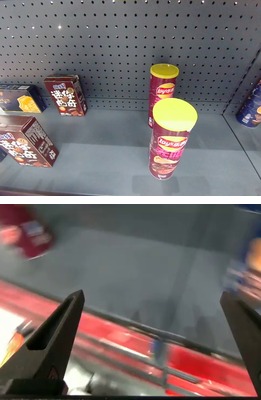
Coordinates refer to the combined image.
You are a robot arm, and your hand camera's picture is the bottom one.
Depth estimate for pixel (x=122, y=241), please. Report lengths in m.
Close to 0.283 metres.

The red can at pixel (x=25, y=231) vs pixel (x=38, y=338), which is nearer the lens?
Closer: pixel (x=38, y=338)

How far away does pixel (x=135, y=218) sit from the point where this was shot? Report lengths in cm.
The depth is 30.3 centimetres.

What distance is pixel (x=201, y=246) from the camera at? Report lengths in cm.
The depth is 25.3 centimetres.

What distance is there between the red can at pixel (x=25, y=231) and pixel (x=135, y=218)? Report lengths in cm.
It's about 16.8 centimetres.

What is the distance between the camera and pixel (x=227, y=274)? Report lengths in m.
It's about 0.227 metres away.

